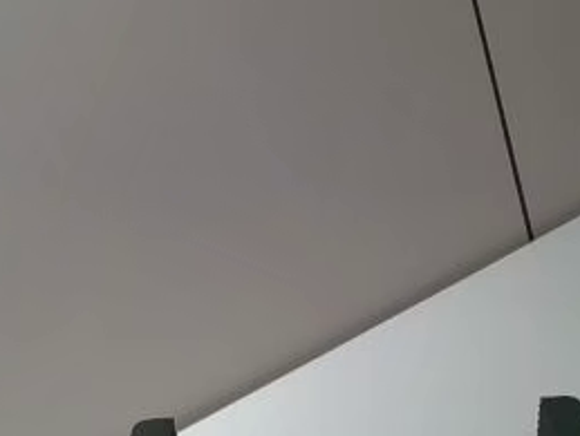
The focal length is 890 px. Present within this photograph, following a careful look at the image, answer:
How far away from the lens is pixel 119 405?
1.784 ft

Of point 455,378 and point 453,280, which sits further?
point 453,280

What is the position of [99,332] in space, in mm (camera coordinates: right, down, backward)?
(-111, 66, -527)

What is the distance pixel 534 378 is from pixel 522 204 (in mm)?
183

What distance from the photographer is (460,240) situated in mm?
633

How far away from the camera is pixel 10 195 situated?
0.486 metres

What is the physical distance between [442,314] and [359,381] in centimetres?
8.0

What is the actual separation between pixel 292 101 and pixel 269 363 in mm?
171

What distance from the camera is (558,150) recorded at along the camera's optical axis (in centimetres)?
65.4

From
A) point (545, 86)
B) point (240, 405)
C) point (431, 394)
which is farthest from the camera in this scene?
point (545, 86)

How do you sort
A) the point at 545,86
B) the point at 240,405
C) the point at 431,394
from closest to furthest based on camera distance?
the point at 431,394, the point at 240,405, the point at 545,86

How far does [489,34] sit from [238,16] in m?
0.188

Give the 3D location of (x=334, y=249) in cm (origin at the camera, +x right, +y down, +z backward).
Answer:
(3.0, 2.0, -58.8)

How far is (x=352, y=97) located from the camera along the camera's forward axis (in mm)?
568

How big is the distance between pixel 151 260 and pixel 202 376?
0.282 feet

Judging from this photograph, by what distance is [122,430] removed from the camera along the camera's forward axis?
548 millimetres

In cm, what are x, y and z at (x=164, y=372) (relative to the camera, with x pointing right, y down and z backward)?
(-7.6, 9.4, -55.2)

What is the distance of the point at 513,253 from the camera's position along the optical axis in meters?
0.632

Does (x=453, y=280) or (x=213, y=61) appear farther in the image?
(x=453, y=280)

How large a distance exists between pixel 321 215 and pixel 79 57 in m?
0.187

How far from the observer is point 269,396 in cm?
55.9

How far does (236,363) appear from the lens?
1.883 ft

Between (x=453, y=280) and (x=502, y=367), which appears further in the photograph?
(x=453, y=280)
